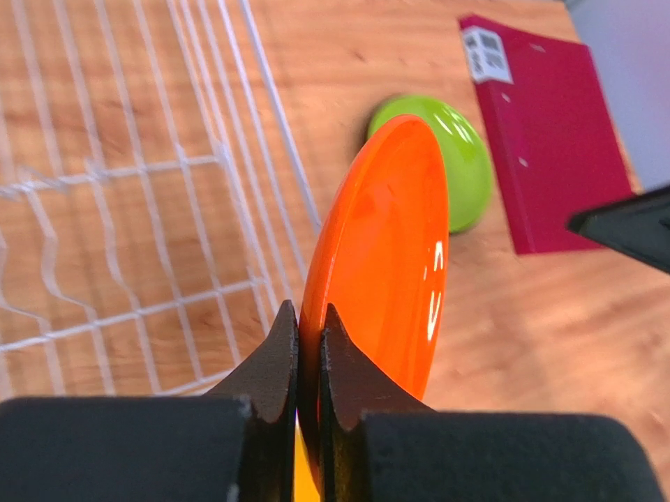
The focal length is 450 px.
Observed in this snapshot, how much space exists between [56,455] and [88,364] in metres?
0.340

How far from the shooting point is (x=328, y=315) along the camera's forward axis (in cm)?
12.6

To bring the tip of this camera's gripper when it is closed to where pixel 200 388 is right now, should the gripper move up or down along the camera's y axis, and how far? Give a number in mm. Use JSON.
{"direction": "down", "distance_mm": 87}

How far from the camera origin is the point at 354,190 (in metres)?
0.131

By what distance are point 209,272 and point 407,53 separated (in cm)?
35.4

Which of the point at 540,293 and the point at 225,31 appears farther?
the point at 540,293

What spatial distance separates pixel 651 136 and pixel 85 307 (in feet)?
2.475

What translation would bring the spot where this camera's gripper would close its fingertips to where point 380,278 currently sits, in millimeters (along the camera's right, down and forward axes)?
(28, -8, 54)

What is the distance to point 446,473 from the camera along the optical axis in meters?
0.031

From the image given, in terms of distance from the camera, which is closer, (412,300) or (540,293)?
(412,300)

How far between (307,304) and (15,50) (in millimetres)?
391

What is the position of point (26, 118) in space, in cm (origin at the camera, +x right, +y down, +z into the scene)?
(-24.5, -10.6, 34.7)

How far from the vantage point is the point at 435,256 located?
0.234 m

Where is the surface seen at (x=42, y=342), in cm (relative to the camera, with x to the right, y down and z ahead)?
(-21.1, 6.6, 31.3)

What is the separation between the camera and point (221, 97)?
1.385ft

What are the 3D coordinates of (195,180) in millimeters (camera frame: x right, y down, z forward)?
(-123, -62, 391)

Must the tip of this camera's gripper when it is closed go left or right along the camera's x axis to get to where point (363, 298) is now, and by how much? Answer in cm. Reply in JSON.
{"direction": "right", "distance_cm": 2.0}

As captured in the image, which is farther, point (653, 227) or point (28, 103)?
point (28, 103)

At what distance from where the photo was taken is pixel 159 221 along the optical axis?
14.55 inches

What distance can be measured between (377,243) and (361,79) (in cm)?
35.4

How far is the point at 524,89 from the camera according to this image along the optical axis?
591mm

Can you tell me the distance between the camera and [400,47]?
0.535 metres

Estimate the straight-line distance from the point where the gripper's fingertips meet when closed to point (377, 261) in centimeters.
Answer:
5.8

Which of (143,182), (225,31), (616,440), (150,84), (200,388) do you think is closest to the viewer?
(616,440)

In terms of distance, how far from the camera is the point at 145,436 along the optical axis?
0.032m

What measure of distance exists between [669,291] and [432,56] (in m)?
0.445

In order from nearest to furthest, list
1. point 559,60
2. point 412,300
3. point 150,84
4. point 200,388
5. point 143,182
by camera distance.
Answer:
point 412,300, point 200,388, point 143,182, point 150,84, point 559,60
